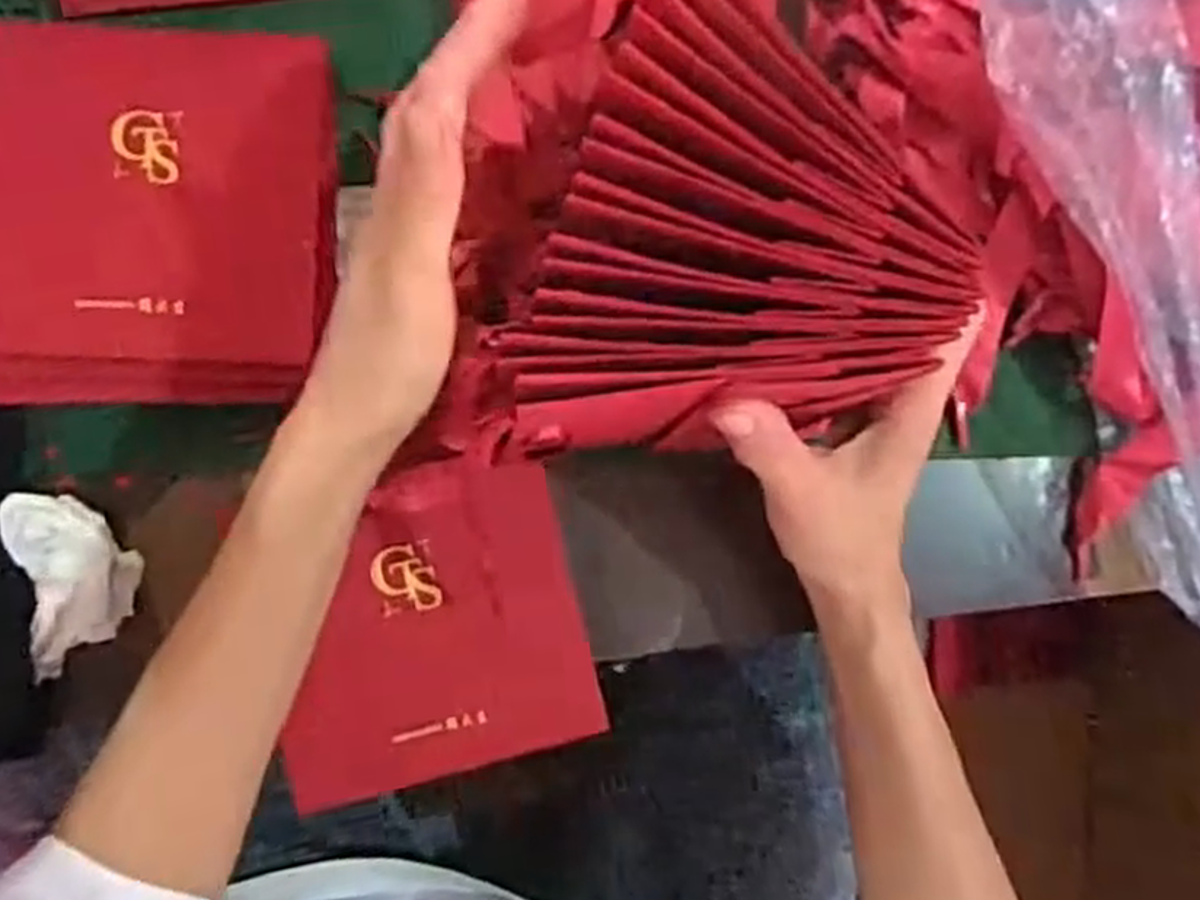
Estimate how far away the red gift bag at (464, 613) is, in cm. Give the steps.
Edge pixels: (280, 745), (592, 658)
Physical size ~ 14.1 cm
Size in the image = sqrt((592 - 280)**2 + (745 - 658)**2) = 324 px
Focal length ~ 1110 px
Distance = focal length * physical size / size in the image = 1110 * 14.1 / 324 = 48.3 cm
